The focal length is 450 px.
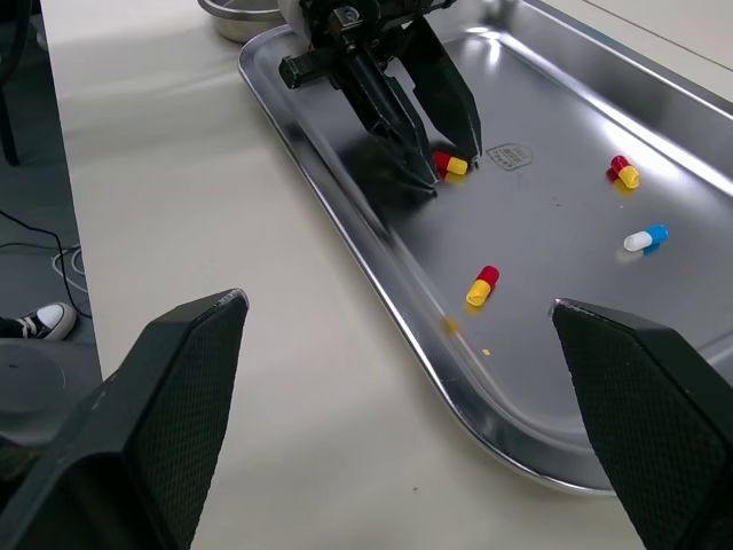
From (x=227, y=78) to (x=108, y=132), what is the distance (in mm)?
82

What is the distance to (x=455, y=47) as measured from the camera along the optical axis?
0.311m

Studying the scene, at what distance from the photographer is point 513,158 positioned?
0.236 meters

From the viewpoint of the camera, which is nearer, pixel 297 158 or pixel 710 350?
pixel 710 350

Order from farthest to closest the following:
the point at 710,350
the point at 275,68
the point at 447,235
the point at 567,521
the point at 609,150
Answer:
the point at 275,68, the point at 609,150, the point at 447,235, the point at 710,350, the point at 567,521

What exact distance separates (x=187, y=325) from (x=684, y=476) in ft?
0.258

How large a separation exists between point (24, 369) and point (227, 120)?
9.04 inches

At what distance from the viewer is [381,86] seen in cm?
21.0

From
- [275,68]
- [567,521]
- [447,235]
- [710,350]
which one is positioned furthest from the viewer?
[275,68]

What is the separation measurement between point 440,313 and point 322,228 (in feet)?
0.220

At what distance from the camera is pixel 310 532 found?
127 mm

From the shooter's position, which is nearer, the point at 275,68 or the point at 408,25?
the point at 408,25

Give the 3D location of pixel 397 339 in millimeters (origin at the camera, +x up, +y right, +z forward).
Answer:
(-23, 12, 167)

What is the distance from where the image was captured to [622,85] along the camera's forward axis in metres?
0.258

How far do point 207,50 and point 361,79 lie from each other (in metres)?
0.169

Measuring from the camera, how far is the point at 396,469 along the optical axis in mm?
138

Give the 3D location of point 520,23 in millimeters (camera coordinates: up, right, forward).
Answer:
(177, 108, 308)

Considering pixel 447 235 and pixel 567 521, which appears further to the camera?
pixel 447 235

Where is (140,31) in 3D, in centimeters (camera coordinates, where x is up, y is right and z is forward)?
(18.9, -17.3, 33.9)

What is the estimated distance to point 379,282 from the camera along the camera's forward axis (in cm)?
16.1

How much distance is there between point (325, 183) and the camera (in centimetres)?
19.7

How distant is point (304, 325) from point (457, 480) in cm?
7.7

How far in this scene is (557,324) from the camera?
4.10 inches
